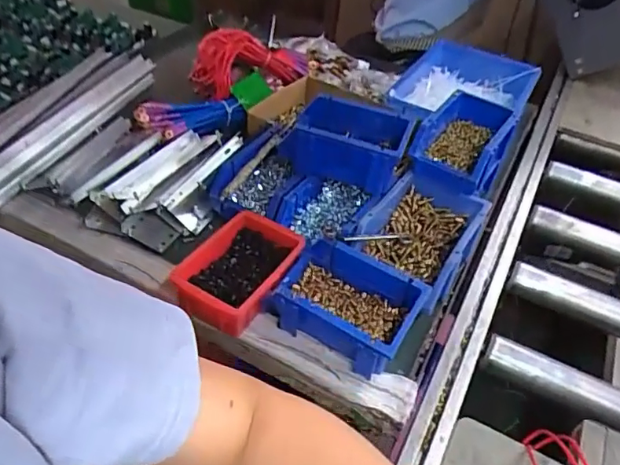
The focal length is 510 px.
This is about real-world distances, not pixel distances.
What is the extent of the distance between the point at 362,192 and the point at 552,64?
2.299 feet

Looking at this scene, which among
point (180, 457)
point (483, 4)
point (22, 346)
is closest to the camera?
point (22, 346)

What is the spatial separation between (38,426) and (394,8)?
52.21 inches

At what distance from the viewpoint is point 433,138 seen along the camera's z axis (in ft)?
2.483

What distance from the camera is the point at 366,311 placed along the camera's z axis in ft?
1.916

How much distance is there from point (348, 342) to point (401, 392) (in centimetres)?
7.6

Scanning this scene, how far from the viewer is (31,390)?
0.222m

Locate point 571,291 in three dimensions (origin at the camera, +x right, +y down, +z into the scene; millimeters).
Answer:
(368, 83, 720)

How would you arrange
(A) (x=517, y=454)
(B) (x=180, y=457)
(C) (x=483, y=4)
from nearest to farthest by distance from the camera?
1. (B) (x=180, y=457)
2. (A) (x=517, y=454)
3. (C) (x=483, y=4)

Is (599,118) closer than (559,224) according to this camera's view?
No

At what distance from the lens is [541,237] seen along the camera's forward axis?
1.086 metres

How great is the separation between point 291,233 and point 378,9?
1031mm

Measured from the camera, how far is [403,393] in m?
0.542

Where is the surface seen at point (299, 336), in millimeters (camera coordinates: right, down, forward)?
(-12, 119, 584)

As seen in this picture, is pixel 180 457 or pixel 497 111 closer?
pixel 180 457

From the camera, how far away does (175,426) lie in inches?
11.00

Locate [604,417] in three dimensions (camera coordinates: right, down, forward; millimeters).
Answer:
(357, 224, 621)

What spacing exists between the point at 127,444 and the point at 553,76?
117.5cm

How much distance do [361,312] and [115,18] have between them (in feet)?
3.415

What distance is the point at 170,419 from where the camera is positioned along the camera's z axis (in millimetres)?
274

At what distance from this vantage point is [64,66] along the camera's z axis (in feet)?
3.742

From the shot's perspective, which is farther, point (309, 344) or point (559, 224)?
point (559, 224)

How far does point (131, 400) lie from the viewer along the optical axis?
0.260 meters
